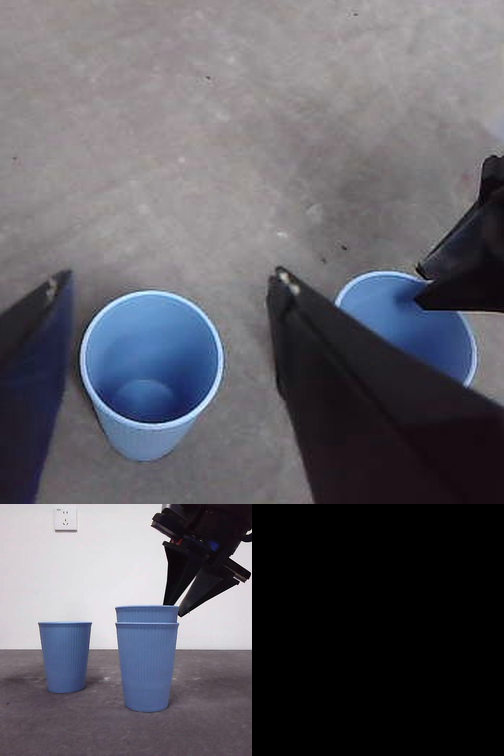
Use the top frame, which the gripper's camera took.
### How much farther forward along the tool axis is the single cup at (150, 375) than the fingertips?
approx. 279 mm

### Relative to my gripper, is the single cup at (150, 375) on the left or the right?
left

